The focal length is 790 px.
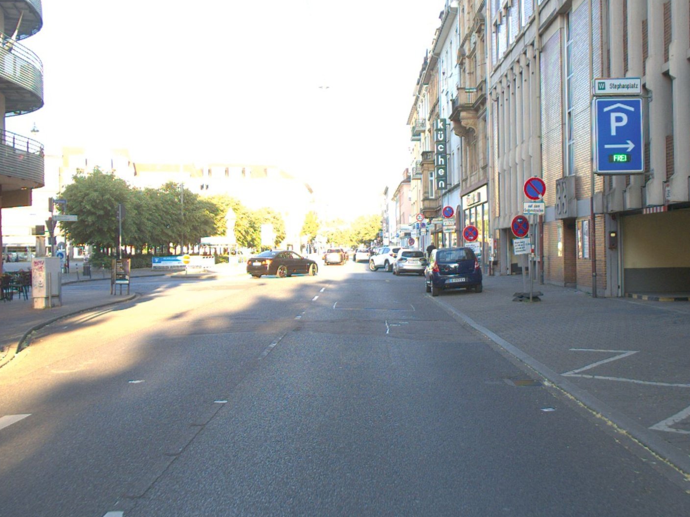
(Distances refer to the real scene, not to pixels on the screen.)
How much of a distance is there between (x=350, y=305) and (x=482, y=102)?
72.0ft

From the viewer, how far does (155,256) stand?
7807 cm

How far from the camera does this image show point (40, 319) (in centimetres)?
1967

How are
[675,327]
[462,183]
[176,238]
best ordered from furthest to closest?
[176,238] → [462,183] → [675,327]

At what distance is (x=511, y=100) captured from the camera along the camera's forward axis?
107 feet

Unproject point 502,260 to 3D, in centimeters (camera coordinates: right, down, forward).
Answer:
(739, 9, 3674)

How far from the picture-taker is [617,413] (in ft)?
24.6

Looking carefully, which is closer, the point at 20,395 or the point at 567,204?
the point at 20,395

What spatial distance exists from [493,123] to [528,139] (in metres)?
8.25

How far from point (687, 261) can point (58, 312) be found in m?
16.9

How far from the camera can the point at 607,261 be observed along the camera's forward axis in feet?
68.1

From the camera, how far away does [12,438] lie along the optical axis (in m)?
6.79

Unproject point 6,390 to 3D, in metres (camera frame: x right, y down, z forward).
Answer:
(-4.08, 1.51, 9.71)

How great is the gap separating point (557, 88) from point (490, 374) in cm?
1740

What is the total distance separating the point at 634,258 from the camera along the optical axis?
68.9ft

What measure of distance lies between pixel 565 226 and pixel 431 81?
45.9 metres

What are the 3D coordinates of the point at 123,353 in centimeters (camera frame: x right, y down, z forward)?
(-351, 143, 1272)

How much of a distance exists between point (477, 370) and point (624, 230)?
12055 millimetres

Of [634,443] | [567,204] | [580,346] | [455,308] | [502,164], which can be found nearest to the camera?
[634,443]

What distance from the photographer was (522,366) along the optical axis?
10.9m

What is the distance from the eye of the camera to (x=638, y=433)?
676 cm

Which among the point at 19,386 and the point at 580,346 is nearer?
the point at 19,386

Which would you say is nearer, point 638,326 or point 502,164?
point 638,326
